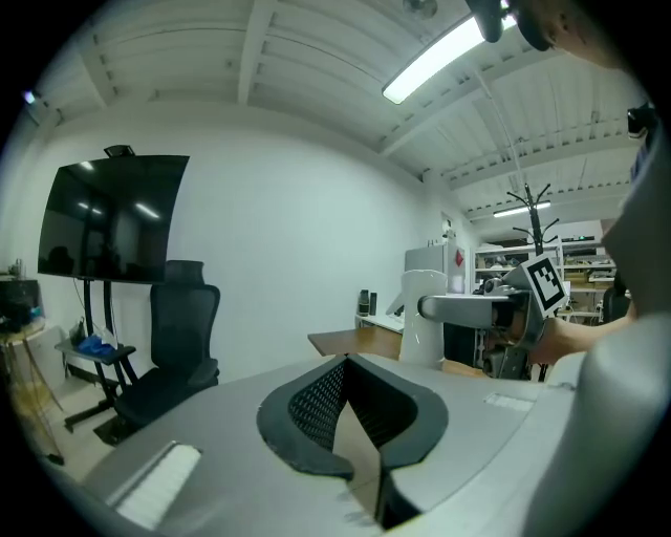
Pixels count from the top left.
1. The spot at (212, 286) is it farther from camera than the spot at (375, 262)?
No.
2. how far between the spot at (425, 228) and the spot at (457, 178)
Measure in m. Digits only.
1.14
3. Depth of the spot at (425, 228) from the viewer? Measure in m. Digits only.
2.00
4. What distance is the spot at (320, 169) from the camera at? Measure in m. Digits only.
1.31
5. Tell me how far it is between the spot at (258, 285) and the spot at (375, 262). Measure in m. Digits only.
1.09
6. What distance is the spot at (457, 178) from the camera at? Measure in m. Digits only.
1.98
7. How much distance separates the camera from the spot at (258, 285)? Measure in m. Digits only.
1.07
